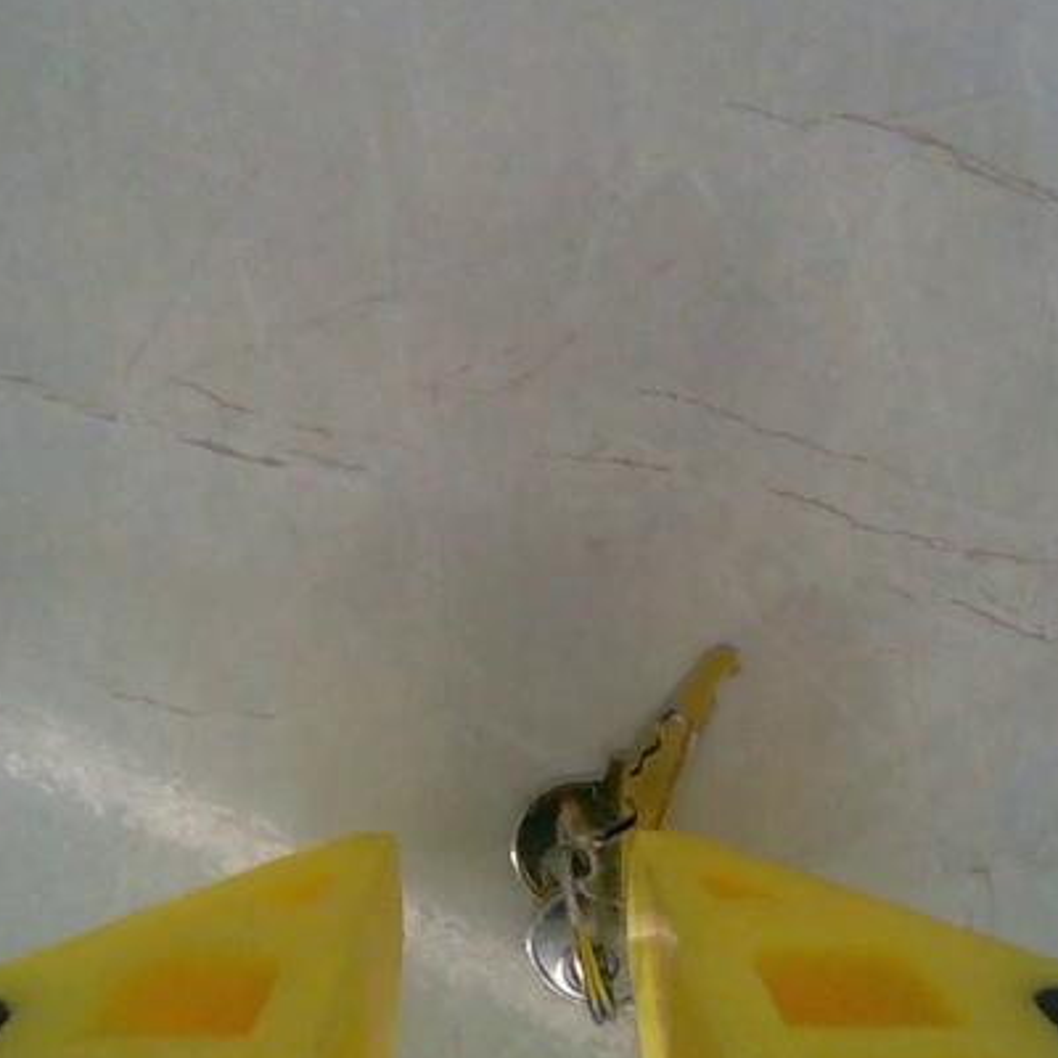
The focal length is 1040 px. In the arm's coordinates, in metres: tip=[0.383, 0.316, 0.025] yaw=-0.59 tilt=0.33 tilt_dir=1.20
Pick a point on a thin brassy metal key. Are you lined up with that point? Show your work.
Thin brassy metal key: pixel (686, 726)
Going straight down, the gripper lands at: (518, 841)
Offset right in the picture ≈ 0.016 m
Offset up in the picture ≈ 0.012 m
Picture right, in the arm's axes = (cos(yaw), sin(yaw)) = (cos(-0.59), sin(-0.59)) = (0.831, -0.556)
Picture up, in the arm's axes = (-sin(yaw), cos(yaw)) = (0.556, 0.831)
Move = offset right * picture right + offset up * picture up = 0.016 * (0.831, -0.556) + 0.012 * (0.556, 0.831) = (0.020, 0.001) m
Target = tip + move = (0.383, 0.316) + (0.020, 0.001) = (0.403, 0.317) m
Distance to move = sqrt(0.020^2 + 0.001^2) = 0.02002 m
Lined up (within 0.02 m)? 0.02002 >= 0.02, so no
